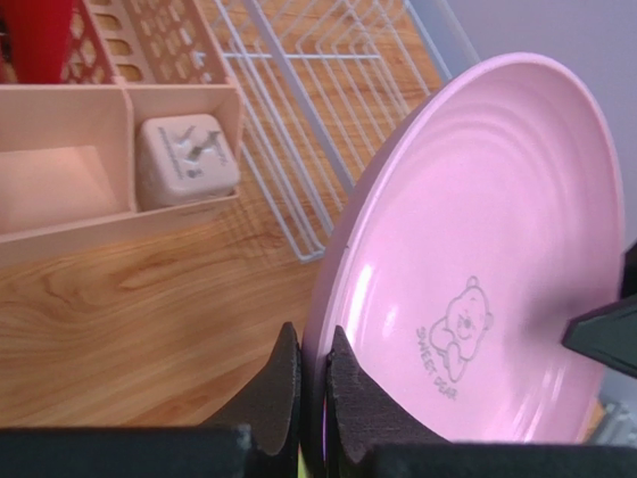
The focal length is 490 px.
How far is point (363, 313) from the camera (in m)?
0.15
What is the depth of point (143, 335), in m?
0.33
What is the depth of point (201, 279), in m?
0.37
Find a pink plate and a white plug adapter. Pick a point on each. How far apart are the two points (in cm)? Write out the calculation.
Pink plate: at (474, 252), depth ≈ 18.9 cm
White plug adapter: at (189, 174), depth ≈ 32.5 cm
Difference across the image ≈ 15.7 cm
Depth difference = 32.5 - 18.9 = 13.6 cm
Straight-line distance = √(difference across the image² + depth difference²) = √(15.7² + 13.6²) = 20.8 cm
